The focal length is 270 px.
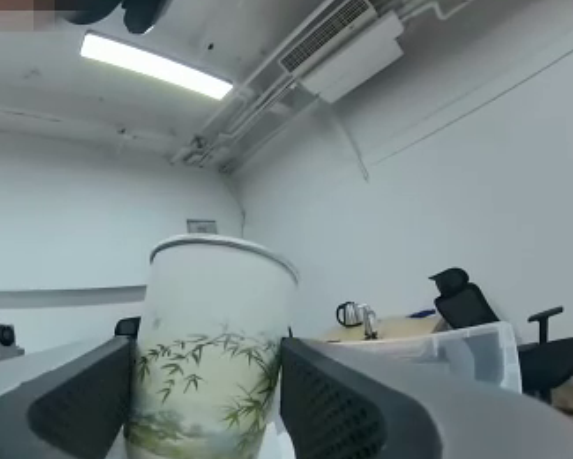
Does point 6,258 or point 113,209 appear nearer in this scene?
point 6,258

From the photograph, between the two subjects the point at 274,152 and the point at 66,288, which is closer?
the point at 66,288

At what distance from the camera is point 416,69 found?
2.26 metres

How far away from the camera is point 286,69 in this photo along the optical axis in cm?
208.5

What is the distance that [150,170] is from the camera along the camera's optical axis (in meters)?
2.79

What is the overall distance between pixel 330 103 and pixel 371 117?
0.42 meters

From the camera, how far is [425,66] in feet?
7.23

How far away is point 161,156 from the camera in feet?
9.72

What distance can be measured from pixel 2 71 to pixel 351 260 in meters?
3.69

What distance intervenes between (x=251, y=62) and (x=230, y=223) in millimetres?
2004

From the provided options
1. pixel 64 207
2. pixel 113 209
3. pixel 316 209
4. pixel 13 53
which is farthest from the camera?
pixel 316 209

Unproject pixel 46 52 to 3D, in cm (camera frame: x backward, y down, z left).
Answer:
(-130.0, -144.9, 184.8)

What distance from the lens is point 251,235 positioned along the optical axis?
3583 millimetres

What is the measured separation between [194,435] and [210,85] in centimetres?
223.3

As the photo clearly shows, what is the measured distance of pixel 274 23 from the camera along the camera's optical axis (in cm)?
208.1

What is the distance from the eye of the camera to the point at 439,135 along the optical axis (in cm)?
219.7

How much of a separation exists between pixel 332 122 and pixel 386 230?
1252 mm

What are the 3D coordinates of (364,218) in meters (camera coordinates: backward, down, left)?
(-2.636, -0.103, -0.746)

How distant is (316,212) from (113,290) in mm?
2244

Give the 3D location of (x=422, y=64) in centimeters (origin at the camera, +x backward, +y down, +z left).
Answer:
(-222.7, -146.2, -133.9)

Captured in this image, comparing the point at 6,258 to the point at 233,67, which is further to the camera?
the point at 233,67

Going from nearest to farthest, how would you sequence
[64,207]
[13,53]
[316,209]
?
[13,53] < [64,207] < [316,209]

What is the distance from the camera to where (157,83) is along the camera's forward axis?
2178 mm
